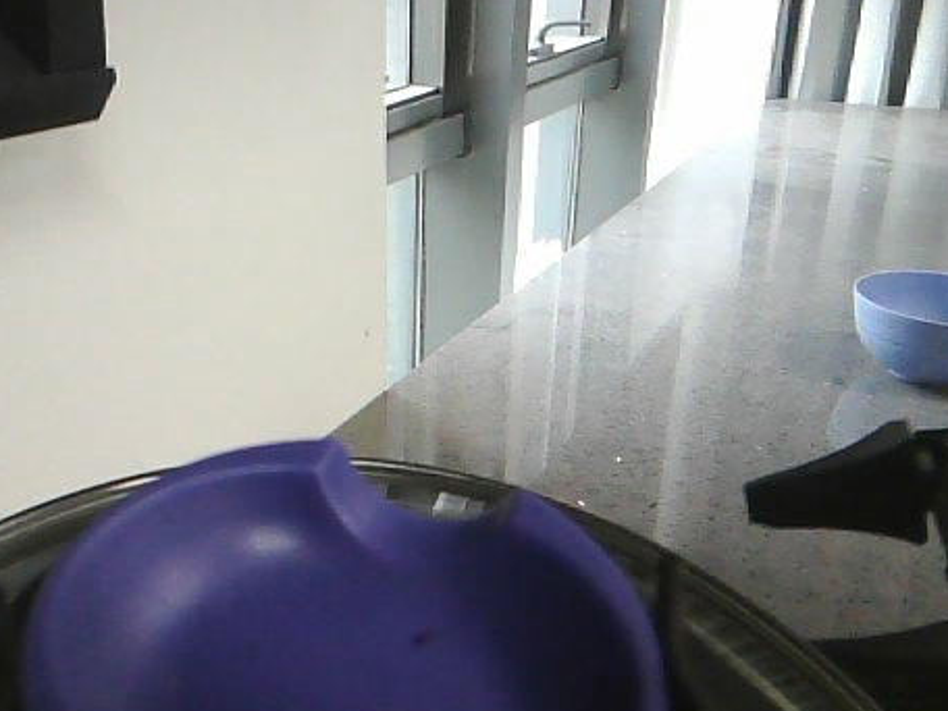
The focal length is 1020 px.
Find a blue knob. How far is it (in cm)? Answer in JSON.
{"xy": [344, 674], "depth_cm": 9.0}
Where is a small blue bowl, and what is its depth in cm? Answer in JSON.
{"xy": [932, 325], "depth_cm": 83.7}
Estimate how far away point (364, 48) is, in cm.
74.5
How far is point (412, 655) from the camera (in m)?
0.091
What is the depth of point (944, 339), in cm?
84.3
